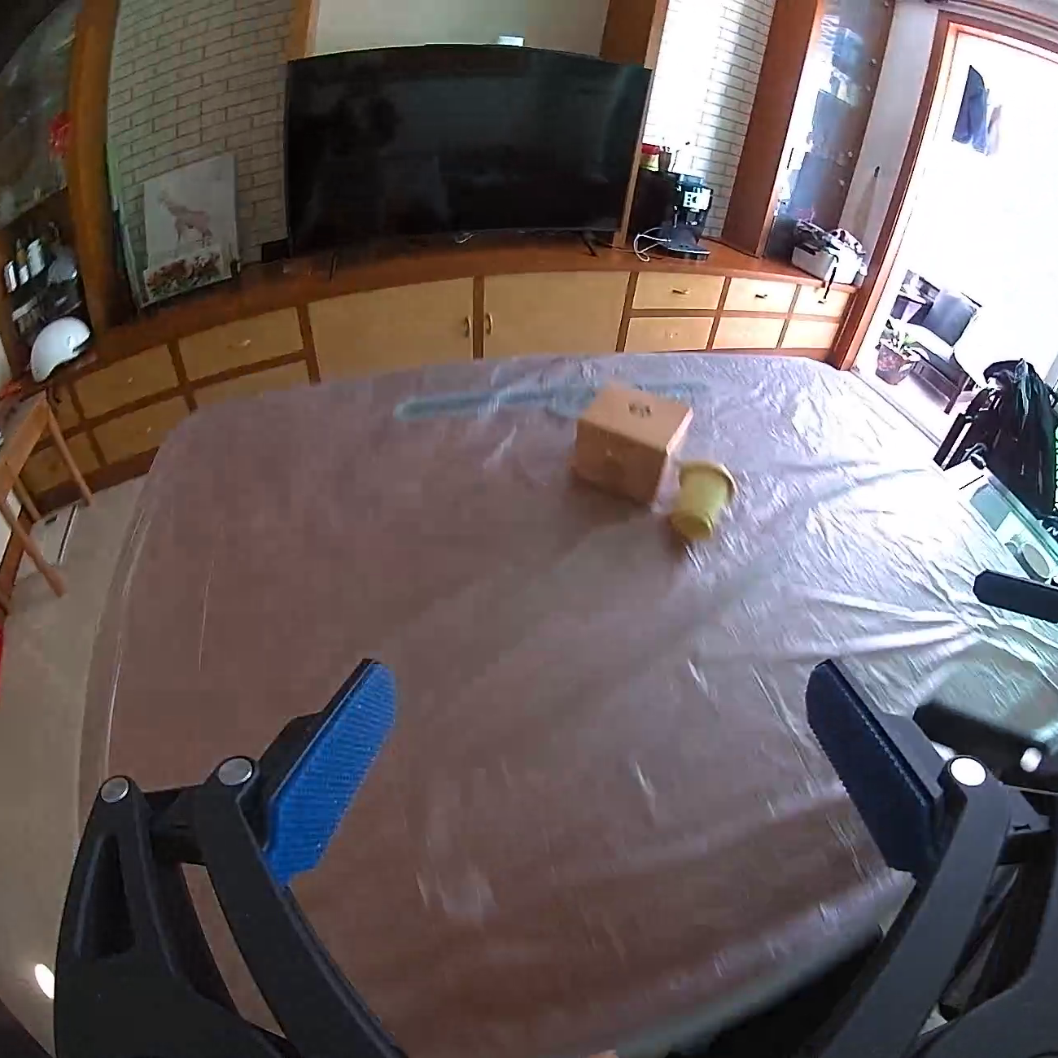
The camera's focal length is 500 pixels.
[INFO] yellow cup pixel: x=700, y=499
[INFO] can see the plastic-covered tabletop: 1
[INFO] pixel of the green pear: green pear not visible
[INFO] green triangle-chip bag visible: 0
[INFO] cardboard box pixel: x=631, y=452
